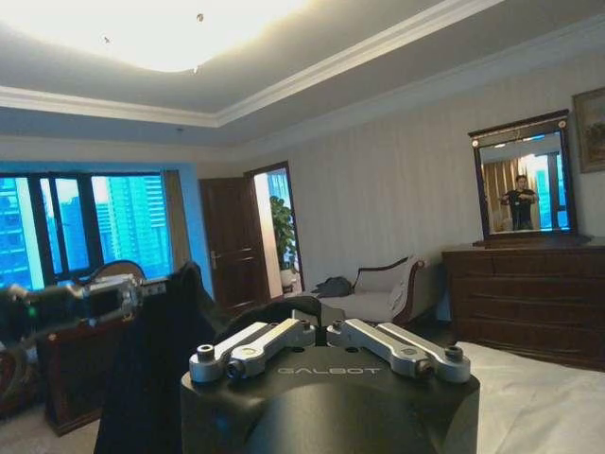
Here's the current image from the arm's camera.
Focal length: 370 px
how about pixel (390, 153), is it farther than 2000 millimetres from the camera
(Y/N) Y
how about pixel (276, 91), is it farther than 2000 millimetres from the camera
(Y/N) Y
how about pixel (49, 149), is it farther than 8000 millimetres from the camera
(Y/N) N
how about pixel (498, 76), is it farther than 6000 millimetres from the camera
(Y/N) N
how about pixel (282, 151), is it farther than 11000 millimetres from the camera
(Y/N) N
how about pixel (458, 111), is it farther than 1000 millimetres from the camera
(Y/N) Y
